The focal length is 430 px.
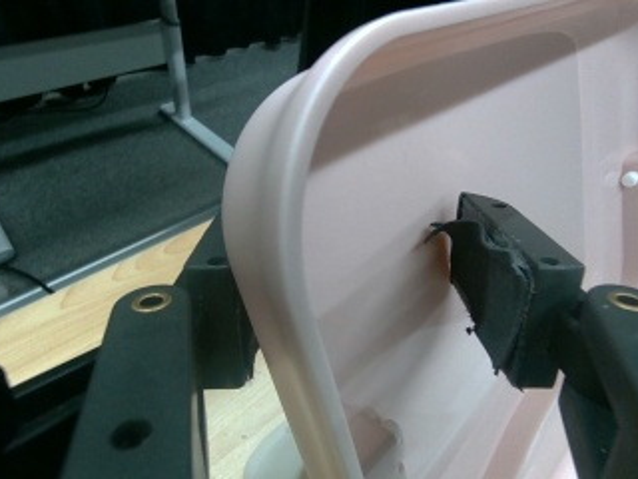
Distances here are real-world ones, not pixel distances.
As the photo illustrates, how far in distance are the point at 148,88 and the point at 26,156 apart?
2.083 ft

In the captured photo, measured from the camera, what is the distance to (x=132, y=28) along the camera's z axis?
146.1 centimetres

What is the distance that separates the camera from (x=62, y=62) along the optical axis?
1375 mm

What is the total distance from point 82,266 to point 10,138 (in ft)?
2.500

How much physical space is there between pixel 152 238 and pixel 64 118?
0.820 metres

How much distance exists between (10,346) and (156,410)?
322mm

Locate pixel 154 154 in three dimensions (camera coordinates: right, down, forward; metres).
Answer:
(-0.606, -0.313, 1.616)

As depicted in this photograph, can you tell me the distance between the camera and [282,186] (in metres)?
0.065

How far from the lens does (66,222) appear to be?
1.331 m

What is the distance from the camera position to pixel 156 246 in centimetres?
38.8

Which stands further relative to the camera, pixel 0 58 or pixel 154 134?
pixel 154 134

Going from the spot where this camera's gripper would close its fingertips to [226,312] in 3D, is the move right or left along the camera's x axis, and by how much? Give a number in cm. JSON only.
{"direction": "left", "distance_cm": 2.5}

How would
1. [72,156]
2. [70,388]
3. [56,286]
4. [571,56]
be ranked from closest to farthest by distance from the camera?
[70,388]
[571,56]
[56,286]
[72,156]

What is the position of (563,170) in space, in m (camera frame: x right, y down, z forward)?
(0.105, -0.030, 0.181)

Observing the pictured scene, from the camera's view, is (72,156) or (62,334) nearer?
(62,334)

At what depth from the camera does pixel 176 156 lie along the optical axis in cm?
161.4

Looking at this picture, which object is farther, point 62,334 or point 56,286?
point 56,286

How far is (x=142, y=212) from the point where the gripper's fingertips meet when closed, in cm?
140.4

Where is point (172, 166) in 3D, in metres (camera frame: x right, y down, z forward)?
(-0.525, -0.262, 1.572)

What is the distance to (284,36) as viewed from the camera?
2.458 metres

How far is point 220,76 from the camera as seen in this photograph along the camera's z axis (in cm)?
213.6

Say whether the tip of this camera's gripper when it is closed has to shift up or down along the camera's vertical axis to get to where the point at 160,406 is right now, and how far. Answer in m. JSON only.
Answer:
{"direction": "down", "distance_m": 0.025}

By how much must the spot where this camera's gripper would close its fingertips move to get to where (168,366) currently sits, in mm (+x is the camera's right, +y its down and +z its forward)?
(-29, 22, -47)

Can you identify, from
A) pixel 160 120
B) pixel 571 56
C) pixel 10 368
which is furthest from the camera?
pixel 160 120

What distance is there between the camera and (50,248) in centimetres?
125.5

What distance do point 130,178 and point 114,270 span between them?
125.9 cm

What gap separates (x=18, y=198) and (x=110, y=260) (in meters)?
0.434
